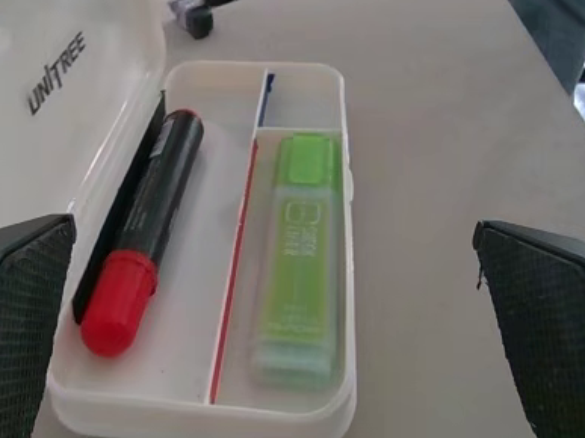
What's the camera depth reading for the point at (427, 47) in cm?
35.7 cm from the camera.

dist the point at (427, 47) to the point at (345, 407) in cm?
~25.6 cm

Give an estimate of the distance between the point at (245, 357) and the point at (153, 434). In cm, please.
Around 3.9 cm, point to point.

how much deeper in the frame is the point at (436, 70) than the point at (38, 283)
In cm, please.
Depth difference is 25.3 cm.

